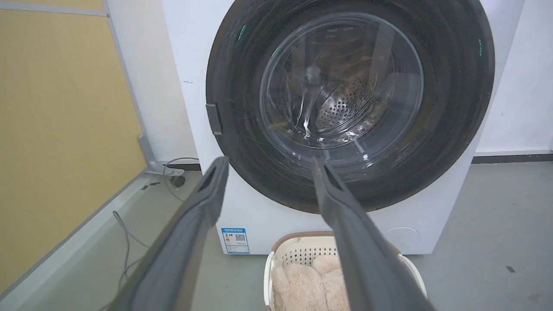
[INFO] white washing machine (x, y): (263, 220)
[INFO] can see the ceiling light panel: false
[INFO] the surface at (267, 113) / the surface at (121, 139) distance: 82 cm
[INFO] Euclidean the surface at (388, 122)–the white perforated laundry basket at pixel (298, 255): 39 cm
